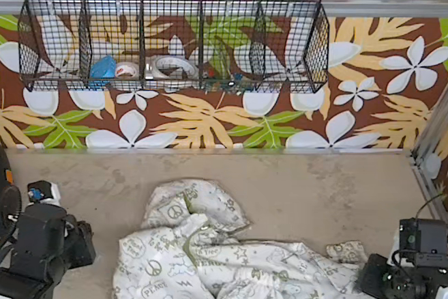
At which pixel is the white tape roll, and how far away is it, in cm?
(189, 68), 99.2 cm
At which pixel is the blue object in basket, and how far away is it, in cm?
(103, 67), 94.5 cm
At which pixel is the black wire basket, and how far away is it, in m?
(145, 33), 0.991 m
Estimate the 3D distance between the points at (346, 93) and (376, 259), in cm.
47.5
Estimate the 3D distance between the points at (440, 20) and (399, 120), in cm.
26.5
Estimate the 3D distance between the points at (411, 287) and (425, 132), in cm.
69.0
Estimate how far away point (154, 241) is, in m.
0.891
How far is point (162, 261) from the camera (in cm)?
88.4
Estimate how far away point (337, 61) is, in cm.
106.8
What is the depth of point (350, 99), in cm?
116.0
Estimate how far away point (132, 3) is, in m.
0.934
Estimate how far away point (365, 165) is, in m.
1.225
